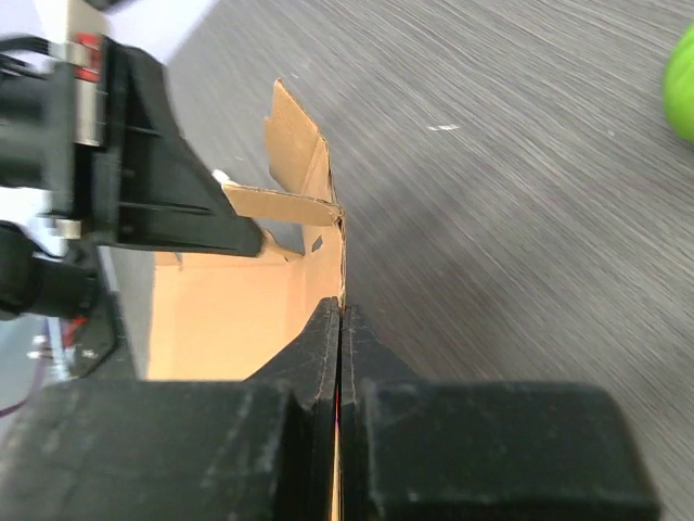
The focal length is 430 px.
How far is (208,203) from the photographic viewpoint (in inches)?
9.38

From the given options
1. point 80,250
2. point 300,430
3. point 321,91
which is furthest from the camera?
point 80,250

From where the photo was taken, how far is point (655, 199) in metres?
0.236

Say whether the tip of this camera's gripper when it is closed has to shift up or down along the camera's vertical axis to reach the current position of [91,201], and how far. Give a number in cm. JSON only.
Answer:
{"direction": "up", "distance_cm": 4.8}

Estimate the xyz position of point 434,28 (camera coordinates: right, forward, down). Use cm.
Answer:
(7.2, 35.5, -19.5)

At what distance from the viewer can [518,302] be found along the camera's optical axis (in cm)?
25.9

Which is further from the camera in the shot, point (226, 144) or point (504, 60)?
point (226, 144)

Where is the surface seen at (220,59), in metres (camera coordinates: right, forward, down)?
(-0.157, 0.518, -0.246)

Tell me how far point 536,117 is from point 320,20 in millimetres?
267

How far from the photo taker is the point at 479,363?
0.260 meters

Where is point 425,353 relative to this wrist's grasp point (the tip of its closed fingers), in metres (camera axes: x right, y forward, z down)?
(0.053, 0.130, 0.043)

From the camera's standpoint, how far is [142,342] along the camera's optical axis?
437mm

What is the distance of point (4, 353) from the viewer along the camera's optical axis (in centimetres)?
59.6

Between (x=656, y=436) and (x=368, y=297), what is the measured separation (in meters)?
0.184

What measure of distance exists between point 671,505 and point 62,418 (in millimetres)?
260

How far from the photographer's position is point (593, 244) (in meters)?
0.246

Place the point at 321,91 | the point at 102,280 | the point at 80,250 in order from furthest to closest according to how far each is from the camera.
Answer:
the point at 80,250 > the point at 102,280 > the point at 321,91

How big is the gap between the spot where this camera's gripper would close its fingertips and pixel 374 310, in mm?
162

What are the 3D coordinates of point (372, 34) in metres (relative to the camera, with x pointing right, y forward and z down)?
(0.022, 0.391, -0.209)

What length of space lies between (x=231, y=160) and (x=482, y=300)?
0.304 m

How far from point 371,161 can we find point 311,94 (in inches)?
4.50

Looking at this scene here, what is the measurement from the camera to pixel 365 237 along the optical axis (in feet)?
1.086

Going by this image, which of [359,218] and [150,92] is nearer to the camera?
[150,92]

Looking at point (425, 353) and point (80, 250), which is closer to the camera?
point (425, 353)

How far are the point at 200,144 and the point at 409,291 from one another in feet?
1.063

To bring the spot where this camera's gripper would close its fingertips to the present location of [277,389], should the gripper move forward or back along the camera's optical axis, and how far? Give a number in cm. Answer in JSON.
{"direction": "back", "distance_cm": 11.0}

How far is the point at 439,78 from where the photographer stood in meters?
0.337
